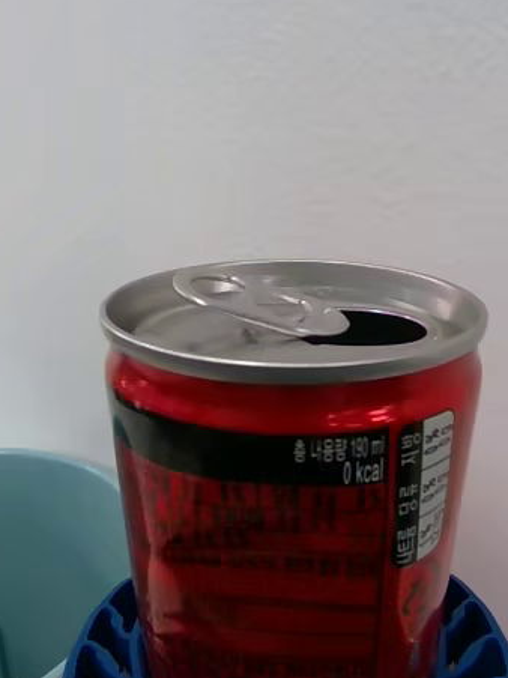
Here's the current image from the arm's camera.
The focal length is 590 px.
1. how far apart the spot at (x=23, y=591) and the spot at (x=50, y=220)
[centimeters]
19.1 centimetres.
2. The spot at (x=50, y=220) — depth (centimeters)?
25.9 centimetres.
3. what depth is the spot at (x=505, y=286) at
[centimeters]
16.5 centimetres.
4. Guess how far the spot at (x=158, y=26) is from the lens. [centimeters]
20.8 centimetres.
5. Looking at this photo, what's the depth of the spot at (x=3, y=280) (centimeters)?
28.5 centimetres.
